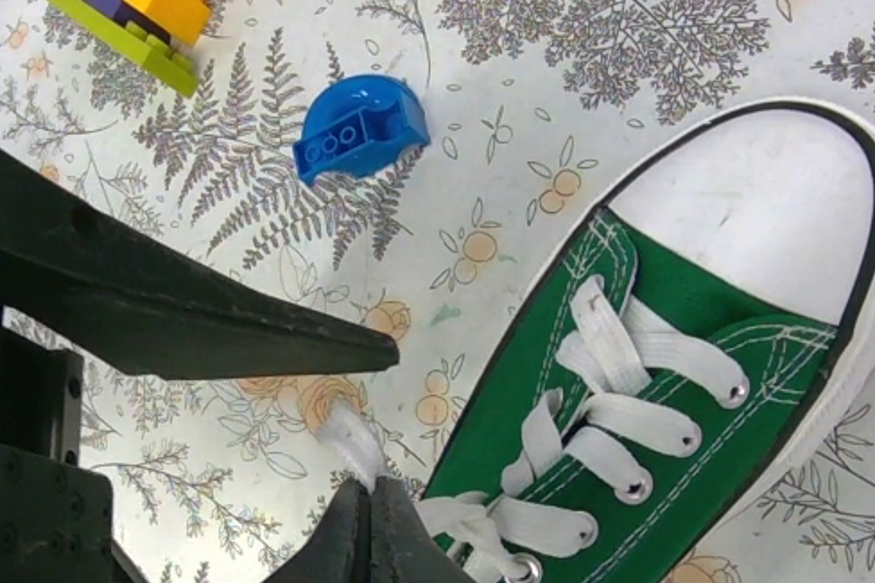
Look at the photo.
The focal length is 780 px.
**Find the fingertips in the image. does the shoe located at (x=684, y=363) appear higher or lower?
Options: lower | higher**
higher

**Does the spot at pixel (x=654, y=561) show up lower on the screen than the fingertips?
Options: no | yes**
yes

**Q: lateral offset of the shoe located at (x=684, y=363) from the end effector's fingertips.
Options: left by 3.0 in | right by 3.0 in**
right by 3.0 in

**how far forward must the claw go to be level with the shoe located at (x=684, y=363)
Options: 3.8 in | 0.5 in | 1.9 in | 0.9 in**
1.9 in

